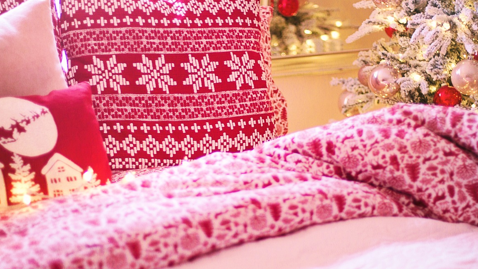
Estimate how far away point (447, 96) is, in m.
2.234
